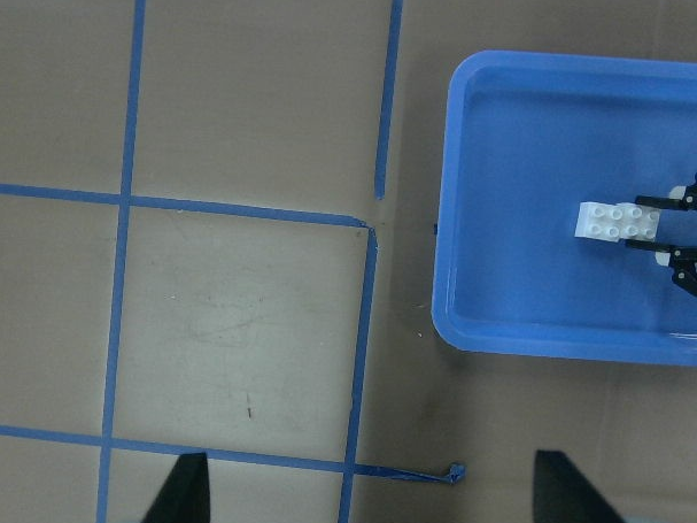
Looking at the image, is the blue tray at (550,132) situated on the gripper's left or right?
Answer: right
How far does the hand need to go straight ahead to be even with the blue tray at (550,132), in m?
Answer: 0.348 m
